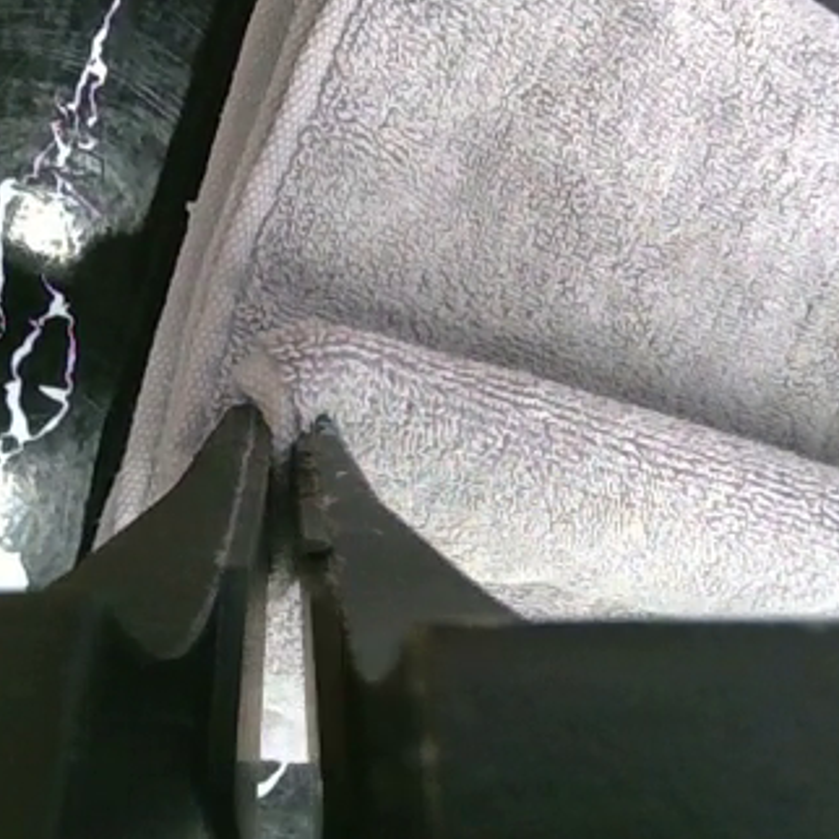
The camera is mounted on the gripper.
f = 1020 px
How far is it, along the gripper's heading, from the fingertips to the grey towel @ (678, 306)? Answer in metres. Roughly is fine. Leave out the unit.
=> 0.06
So is the grey towel @ (678, 306) left of the fingers, or right of them?
=> right
